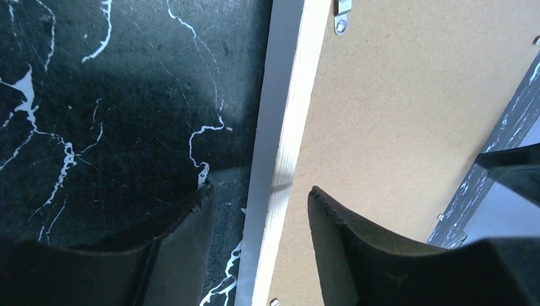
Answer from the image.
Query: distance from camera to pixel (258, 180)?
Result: Depth: 155 mm.
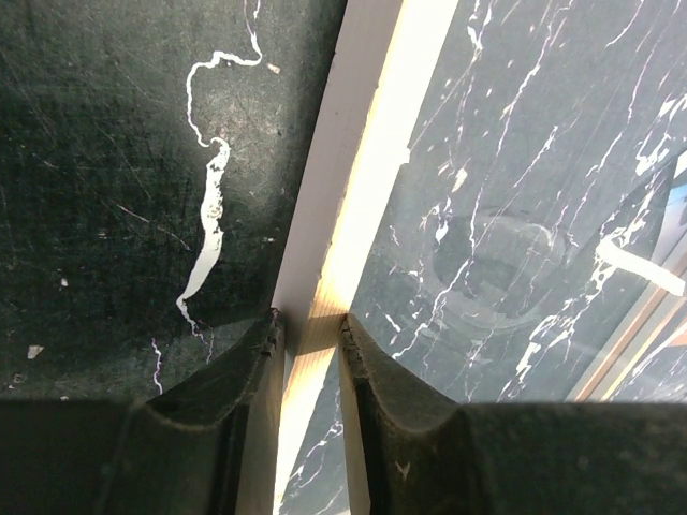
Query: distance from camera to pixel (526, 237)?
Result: Depth: 219 mm.
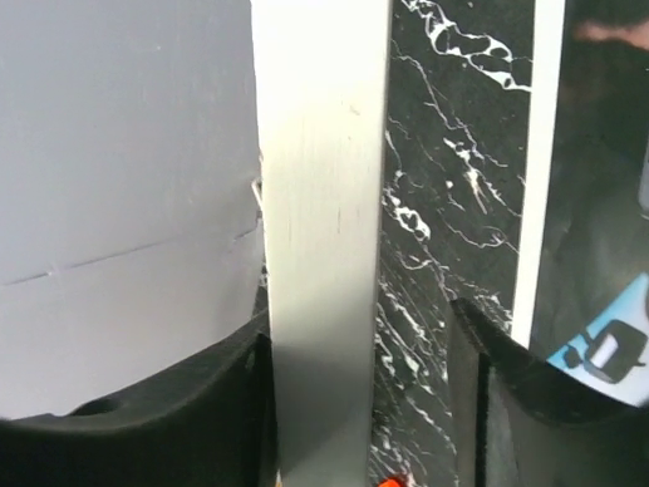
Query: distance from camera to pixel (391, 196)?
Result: Depth: 484 mm.
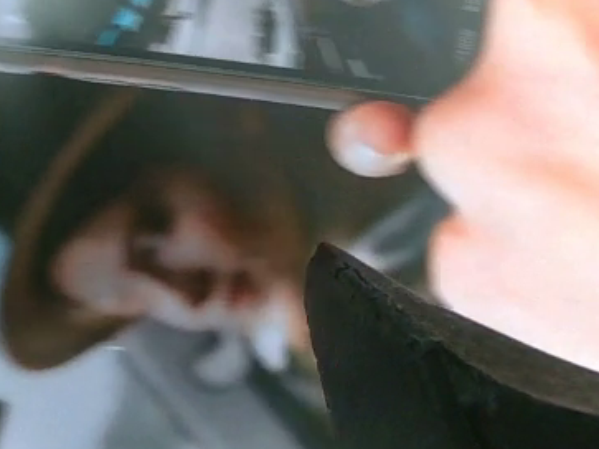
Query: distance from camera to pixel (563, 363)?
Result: Depth: 95 mm.
